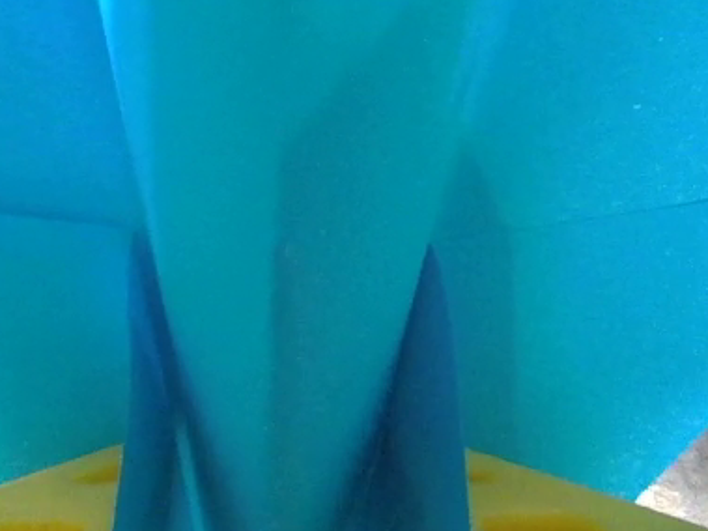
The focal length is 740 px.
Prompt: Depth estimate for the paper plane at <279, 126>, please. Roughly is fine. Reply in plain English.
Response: The paper plane at <279, 126> sits 7 centimetres from the camera.

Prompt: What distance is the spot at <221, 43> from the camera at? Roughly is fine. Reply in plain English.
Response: In this image, the depth of the spot at <221, 43> is roughly 6 centimetres.

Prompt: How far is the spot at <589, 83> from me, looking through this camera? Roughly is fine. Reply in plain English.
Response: From the viewpoint of this photo, the spot at <589, 83> is 7 centimetres away.

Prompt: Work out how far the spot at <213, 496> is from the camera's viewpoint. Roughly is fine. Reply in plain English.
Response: The scene depth at the spot at <213, 496> is 8 centimetres.

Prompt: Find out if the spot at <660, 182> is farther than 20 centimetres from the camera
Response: No.

